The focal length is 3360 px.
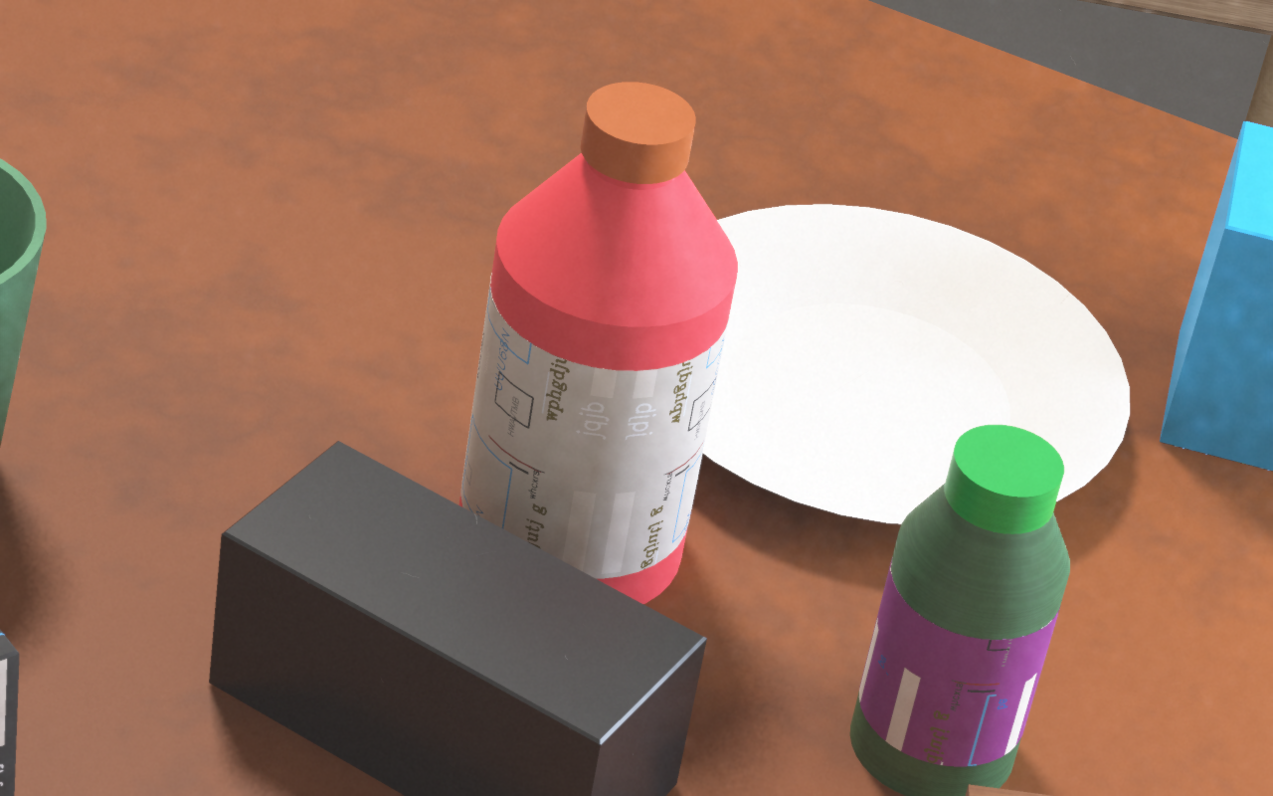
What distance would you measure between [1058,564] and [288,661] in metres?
0.21

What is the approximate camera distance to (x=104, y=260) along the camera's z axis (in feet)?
3.55

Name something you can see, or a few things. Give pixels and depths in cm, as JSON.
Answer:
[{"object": "bottle", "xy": [965, 620], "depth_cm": 90.0}]

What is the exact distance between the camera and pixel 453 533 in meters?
0.92

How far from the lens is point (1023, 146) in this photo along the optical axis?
1.21 meters

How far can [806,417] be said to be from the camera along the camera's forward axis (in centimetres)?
106.3

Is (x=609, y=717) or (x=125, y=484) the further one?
(x=125, y=484)

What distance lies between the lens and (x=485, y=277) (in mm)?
1104

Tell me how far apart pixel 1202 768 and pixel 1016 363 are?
0.583ft

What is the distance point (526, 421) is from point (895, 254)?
22.2cm

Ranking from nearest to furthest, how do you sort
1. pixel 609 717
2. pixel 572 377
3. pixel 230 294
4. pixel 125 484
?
pixel 609 717
pixel 572 377
pixel 125 484
pixel 230 294

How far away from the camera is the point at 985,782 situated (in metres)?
0.94

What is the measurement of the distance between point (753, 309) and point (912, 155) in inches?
4.97

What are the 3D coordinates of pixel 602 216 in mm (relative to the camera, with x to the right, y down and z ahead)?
(-9, -49, 914)

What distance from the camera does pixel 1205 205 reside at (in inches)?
47.14

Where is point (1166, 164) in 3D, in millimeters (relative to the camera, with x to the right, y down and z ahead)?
(191, -84, 1214)

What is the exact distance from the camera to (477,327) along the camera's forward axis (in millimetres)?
1082

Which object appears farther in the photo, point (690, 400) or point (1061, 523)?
point (1061, 523)
